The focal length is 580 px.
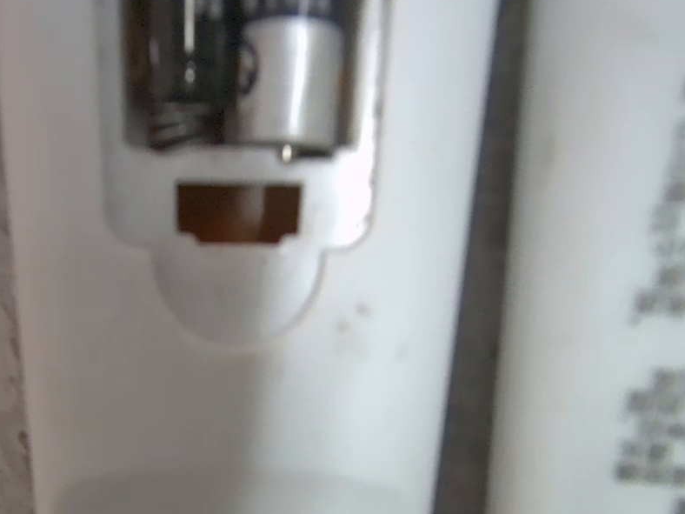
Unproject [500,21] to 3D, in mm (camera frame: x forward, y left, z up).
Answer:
(76, -16, 24)

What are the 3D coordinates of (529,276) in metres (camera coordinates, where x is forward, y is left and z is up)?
(0.063, -0.018, -0.002)

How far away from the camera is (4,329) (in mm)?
89

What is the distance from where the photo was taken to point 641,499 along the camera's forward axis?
6.3 cm

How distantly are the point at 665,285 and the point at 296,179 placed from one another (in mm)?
34

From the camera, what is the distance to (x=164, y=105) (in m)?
0.056

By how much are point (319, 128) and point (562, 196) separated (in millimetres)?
23

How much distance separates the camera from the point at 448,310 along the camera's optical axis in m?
0.065

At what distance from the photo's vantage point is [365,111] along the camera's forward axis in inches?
2.31

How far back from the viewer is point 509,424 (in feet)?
0.220

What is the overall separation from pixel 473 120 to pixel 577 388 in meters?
0.027

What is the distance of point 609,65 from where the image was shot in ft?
0.191

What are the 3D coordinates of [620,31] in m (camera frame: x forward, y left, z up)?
(0.058, -0.022, 0.016)

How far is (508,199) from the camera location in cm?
7.8

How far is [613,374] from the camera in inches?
2.43

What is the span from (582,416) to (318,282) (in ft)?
0.097
